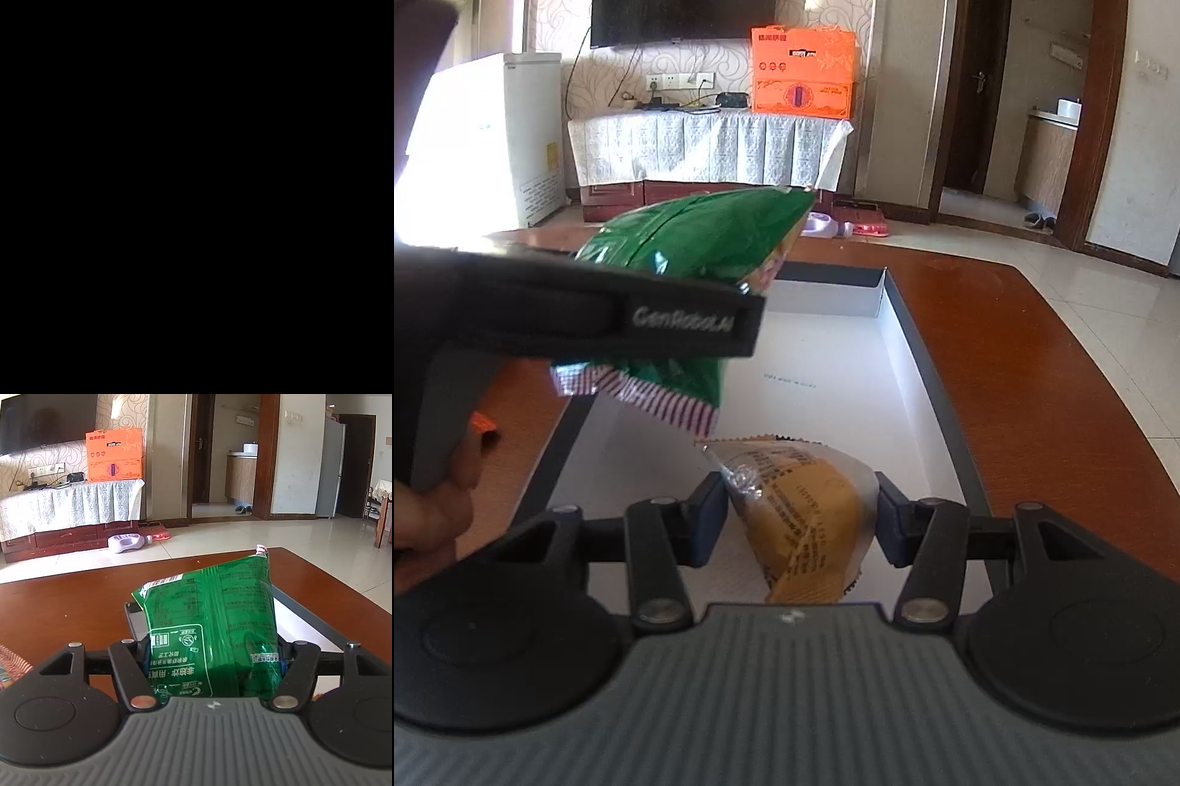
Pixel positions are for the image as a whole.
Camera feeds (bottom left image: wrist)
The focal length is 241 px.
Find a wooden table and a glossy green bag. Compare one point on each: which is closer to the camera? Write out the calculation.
Wooden table: at (55, 610), depth ≈ 27.2 cm
Glossy green bag: at (212, 617), depth ≈ 10.4 cm
Compare the depths: 10.4 < 27.2
Answer: glossy green bag
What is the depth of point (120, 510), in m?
1.604
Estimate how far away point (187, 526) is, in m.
2.289
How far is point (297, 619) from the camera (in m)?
0.258
